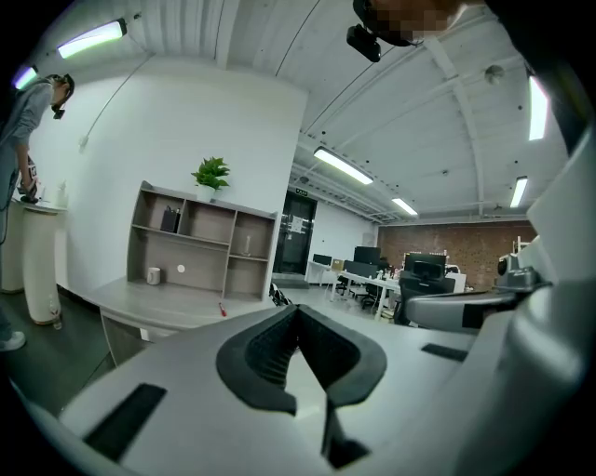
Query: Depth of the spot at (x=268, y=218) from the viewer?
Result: That's 0.91 m.
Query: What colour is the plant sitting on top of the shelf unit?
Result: Green
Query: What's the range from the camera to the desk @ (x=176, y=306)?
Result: Close to 0.51 m.
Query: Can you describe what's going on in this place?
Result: This is an office-like room with white walls, a brick wall at the far end and bright strip lights on the ceiling. A desk with a shelf unit and a green plant on top stands nearby, with more desks, monitors and chairs further back. A person wearing something on their head stands at the left, looking down, and part of another person's head shows at the top.
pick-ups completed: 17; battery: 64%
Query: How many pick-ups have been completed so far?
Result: 17 pick-ups have been completed so far.
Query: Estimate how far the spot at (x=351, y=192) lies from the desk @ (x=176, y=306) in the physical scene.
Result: It's about 3.79 m.
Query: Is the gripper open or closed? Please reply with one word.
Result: Closed
